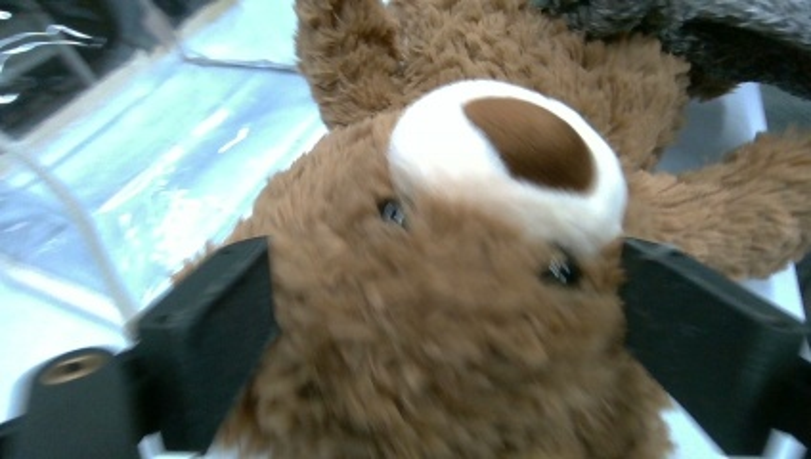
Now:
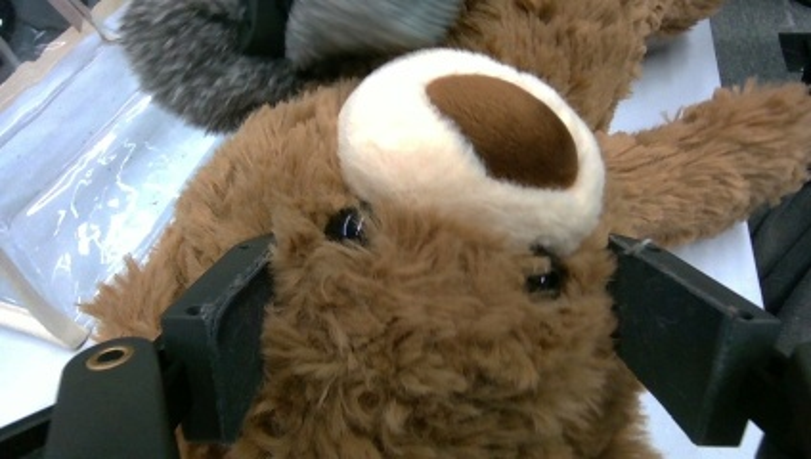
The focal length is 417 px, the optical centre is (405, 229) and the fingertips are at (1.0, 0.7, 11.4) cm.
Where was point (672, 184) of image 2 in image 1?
[716, 220]
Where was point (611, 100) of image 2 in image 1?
[654, 144]
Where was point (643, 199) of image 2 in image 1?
[686, 234]
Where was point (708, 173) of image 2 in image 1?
[753, 209]
